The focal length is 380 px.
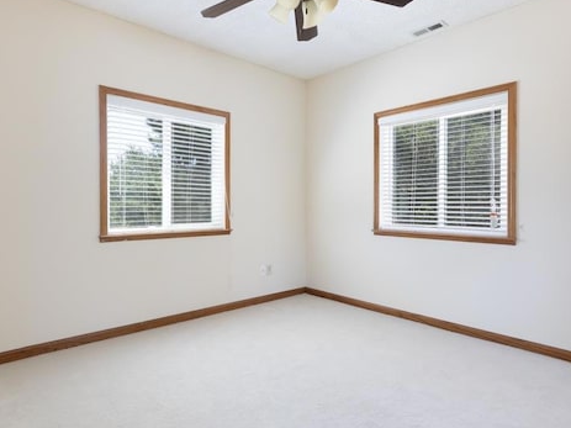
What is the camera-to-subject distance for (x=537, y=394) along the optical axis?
2.35m

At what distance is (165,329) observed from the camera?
11.4ft

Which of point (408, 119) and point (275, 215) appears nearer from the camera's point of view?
point (408, 119)

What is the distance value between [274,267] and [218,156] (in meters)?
1.47

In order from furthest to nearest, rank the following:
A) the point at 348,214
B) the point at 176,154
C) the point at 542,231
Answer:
the point at 348,214 > the point at 176,154 > the point at 542,231

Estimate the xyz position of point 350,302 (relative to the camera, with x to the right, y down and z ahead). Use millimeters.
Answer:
(738, 1008, 4349)

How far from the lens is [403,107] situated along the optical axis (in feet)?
12.6

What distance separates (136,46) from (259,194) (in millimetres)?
1947

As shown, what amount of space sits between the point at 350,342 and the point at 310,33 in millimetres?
2402

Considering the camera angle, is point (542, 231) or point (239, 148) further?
point (239, 148)

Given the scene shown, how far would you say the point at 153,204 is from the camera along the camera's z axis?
356cm

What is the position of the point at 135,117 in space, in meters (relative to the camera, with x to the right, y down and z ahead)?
(-1.38, -0.88, 3.42)

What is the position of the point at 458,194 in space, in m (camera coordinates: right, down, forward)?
(1.58, -0.18, 3.53)

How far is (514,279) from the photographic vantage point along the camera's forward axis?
10.3 ft

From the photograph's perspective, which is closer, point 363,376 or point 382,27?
point 363,376

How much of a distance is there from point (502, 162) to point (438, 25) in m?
1.33

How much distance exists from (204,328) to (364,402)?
1.77m

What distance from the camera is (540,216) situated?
2.99 meters

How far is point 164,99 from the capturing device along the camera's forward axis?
140 inches

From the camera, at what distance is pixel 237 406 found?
217 cm

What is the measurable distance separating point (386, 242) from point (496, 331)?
1.26 m

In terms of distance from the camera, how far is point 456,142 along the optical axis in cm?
353

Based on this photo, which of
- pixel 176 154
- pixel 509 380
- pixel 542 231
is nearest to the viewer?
pixel 509 380
